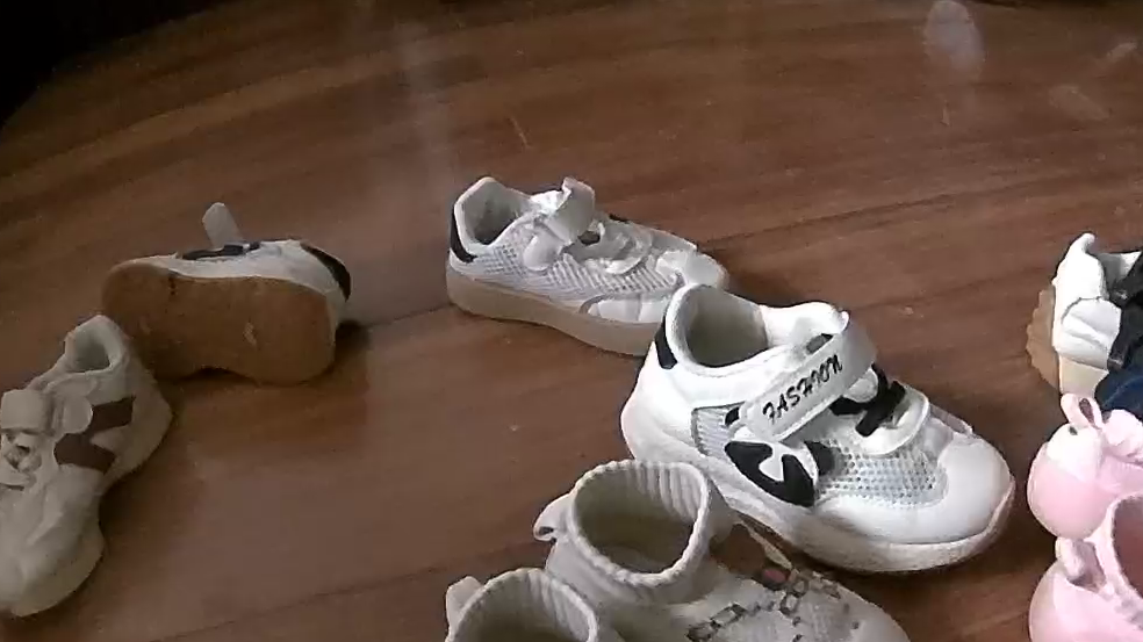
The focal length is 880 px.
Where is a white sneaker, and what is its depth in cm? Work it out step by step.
Location: (777, 402)
Edges: (657, 336), (997, 531)
Apparent size = √((997 − 657)² + (531 − 336)²) = 392 px
Physical size ≈ 14.6 cm
Distance = focal length × physical size ÷ apparent size = 880 × 14.6 ÷ 392 = 32.8 cm
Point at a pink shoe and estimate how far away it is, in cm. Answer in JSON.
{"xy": [1138, 612], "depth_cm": 24.6}
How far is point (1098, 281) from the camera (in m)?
0.35
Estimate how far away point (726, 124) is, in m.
0.62
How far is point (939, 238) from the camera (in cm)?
50.1
